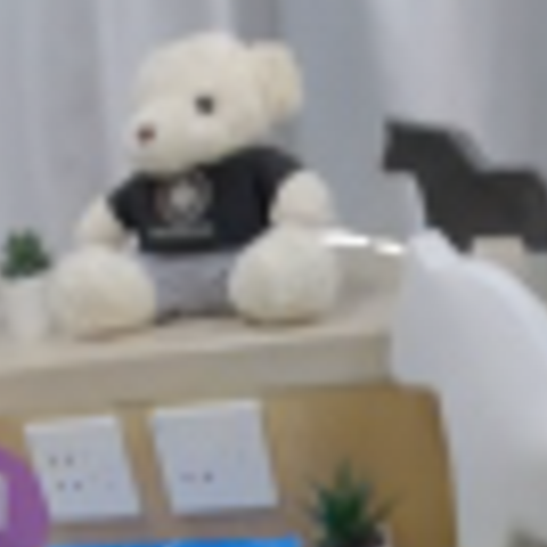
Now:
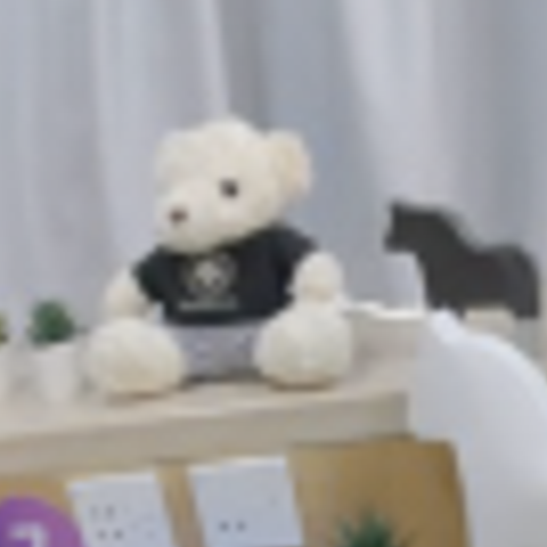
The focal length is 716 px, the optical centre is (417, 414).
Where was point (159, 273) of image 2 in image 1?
[134, 200]
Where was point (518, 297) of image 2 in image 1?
[532, 227]
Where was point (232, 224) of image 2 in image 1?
[207, 142]
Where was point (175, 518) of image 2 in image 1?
[136, 468]
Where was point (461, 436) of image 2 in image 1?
[445, 381]
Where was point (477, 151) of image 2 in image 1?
[507, 81]
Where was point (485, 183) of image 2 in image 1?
[515, 117]
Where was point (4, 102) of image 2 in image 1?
[7, 37]
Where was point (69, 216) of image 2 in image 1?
[72, 151]
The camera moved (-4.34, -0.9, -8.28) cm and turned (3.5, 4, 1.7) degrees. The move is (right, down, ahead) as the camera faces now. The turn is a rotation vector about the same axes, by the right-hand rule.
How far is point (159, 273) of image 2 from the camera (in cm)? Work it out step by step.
Same point in image 1: (134, 200)
Lens distortion: too large to triangulate
Depth by eye ≈ 63.3 cm
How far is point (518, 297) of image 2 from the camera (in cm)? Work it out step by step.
Same point in image 1: (532, 227)
Lens distortion: too large to triangulate
Depth by eye ≈ 62.5 cm
